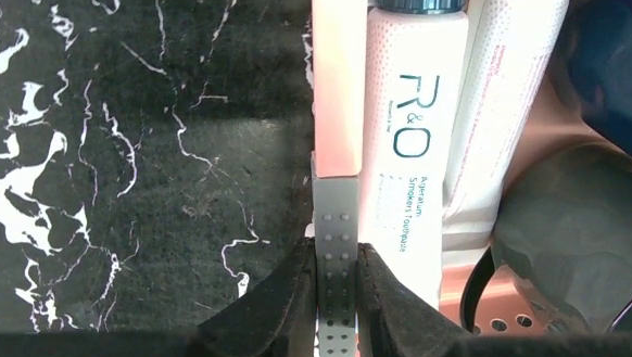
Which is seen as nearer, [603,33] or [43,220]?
[603,33]

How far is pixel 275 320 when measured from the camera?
0.082 m

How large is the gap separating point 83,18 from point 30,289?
125mm

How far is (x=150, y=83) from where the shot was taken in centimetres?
17.7

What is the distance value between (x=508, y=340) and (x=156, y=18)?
165 mm

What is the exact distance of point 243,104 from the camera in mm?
187

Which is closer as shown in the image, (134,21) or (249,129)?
(134,21)

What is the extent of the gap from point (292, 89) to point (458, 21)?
0.236 ft

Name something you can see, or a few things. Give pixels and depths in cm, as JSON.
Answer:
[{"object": "toothpaste tube", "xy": [402, 135], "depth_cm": 15.2}]

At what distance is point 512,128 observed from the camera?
0.168 metres

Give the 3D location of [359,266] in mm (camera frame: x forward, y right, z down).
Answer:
(121, 12, 23)

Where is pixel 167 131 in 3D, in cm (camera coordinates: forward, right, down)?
(18.8, -5.7, -1.8)

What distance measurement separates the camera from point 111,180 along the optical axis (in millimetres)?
194

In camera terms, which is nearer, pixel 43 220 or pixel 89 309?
pixel 43 220

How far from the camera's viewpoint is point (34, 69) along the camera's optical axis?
169 mm

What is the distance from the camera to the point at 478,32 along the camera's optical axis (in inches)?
5.88

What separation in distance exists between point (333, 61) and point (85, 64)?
111 millimetres

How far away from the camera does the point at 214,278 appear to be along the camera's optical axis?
227 millimetres
